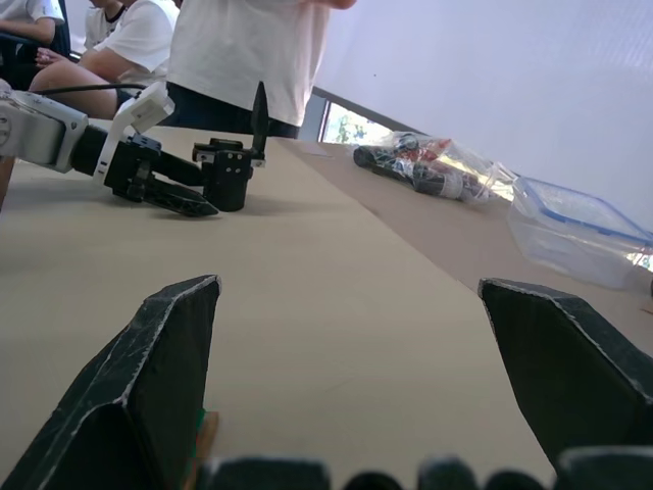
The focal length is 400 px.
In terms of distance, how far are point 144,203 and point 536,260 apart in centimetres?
47.1

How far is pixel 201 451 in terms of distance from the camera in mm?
187

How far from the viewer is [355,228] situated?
18.83 inches

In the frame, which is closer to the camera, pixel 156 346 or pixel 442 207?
pixel 156 346

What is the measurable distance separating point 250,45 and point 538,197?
71.4 cm

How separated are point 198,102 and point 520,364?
39.19 inches

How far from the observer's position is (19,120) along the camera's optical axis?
34.6 cm

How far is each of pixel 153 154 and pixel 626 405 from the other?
1.349 feet

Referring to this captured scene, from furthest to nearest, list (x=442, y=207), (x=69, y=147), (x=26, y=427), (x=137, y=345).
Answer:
(x=442, y=207) > (x=69, y=147) > (x=26, y=427) > (x=137, y=345)

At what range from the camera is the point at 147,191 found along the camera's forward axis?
1.281 ft

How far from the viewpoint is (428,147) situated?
0.723 metres

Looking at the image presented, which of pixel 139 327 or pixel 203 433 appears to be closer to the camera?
pixel 139 327

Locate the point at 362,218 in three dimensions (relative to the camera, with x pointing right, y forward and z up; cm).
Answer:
(4.3, 51.2, 3.4)

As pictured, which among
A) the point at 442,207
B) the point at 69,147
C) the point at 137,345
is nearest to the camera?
the point at 137,345

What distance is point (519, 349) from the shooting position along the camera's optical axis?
0.086 m

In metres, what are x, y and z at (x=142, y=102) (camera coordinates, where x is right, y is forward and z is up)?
(-0.175, 0.375, 0.135)

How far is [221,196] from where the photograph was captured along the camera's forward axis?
42.8cm

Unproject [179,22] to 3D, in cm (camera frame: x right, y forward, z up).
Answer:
(-35.5, 94.1, 52.8)

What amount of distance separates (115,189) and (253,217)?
138 millimetres

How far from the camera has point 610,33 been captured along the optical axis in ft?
2.434

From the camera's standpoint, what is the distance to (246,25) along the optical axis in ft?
2.953

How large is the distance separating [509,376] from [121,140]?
1.290 ft

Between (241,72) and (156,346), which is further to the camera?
(241,72)
